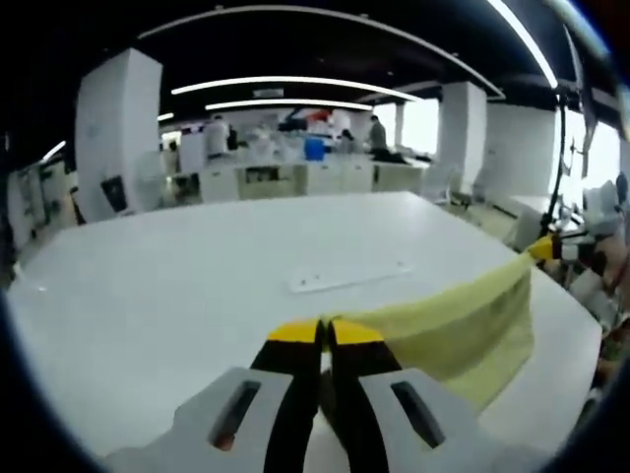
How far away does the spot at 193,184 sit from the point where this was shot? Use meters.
2.992m
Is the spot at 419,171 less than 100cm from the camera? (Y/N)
N
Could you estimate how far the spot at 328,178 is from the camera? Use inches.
88.7in
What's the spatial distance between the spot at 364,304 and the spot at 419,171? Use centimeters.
265.3cm
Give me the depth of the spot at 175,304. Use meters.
0.305m
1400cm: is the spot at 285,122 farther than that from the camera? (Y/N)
N
